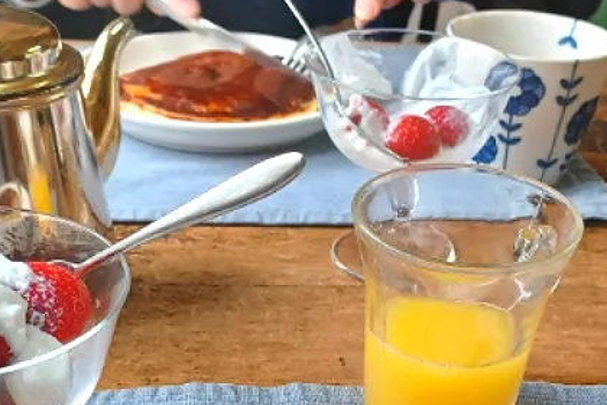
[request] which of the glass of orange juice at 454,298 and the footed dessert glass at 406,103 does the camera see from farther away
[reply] footed dessert glass
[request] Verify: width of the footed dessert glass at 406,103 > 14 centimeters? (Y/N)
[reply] N.
